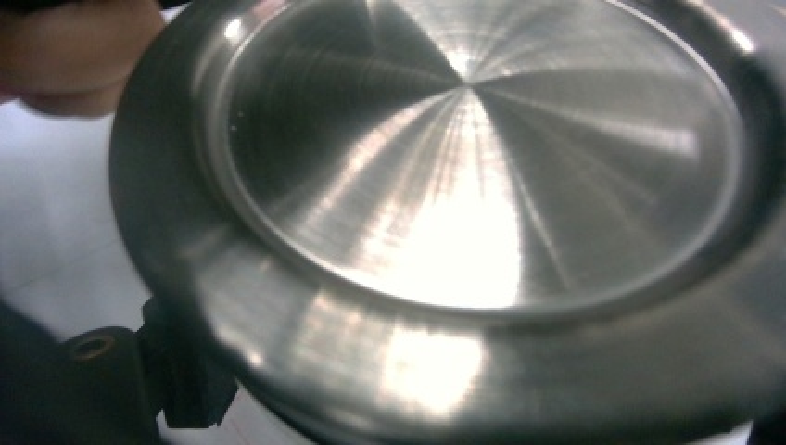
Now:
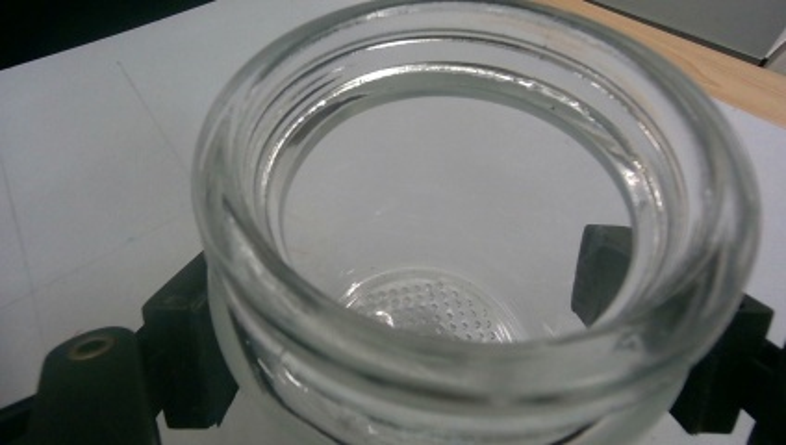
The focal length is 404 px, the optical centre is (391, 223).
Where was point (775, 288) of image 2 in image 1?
out of view
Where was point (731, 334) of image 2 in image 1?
on the gripper
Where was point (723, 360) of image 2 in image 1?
on the gripper
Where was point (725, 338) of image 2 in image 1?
on the gripper
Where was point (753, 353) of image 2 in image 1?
on the gripper
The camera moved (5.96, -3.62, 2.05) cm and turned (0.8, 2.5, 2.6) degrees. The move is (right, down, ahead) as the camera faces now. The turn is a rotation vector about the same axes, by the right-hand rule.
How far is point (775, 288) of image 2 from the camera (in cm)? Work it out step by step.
In image 1: out of view, so can't triangulate
Depth by eye ≈ 17.6 cm
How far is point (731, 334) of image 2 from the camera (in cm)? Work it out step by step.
In image 1: it moves with the camera, so can't triangulate
Depth by eye ≈ 6.5 cm
